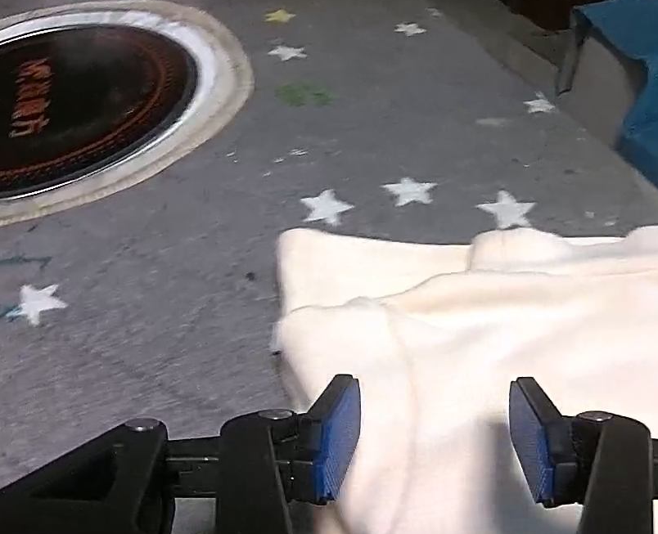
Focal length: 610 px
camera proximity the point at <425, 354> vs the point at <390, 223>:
The point at <425, 354>.
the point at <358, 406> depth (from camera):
143 mm.
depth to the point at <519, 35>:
2191 mm.
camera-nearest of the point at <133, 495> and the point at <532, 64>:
The point at <133, 495>.
